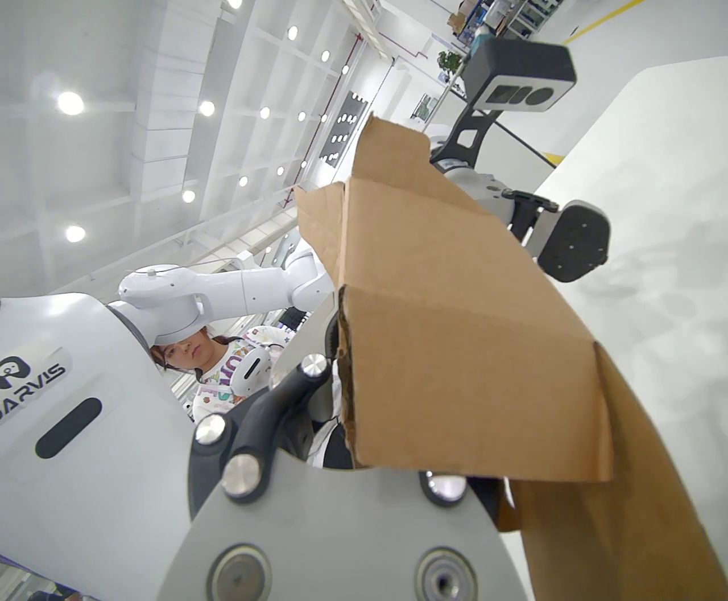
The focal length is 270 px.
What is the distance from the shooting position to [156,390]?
35.1 cm

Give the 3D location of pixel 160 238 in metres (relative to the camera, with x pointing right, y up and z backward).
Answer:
(-3.530, 0.810, -4.659)

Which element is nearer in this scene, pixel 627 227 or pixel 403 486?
pixel 403 486

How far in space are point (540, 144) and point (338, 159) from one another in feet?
16.771

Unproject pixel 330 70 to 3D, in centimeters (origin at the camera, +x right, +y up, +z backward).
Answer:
(-60.9, 441.2, -541.0)

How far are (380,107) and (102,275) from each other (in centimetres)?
574.7

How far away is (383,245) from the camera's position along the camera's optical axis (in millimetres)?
87

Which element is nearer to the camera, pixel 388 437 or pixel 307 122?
pixel 388 437

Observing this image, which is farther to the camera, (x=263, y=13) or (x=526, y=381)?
(x=263, y=13)

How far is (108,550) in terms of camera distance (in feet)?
0.819

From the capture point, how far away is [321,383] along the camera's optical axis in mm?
79

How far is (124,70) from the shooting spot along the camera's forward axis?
3.027 metres

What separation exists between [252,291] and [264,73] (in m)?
5.389

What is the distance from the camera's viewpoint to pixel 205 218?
5265 mm

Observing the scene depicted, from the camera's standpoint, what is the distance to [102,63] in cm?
276.6

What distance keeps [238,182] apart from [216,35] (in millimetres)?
2353

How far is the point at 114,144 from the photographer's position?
3483mm
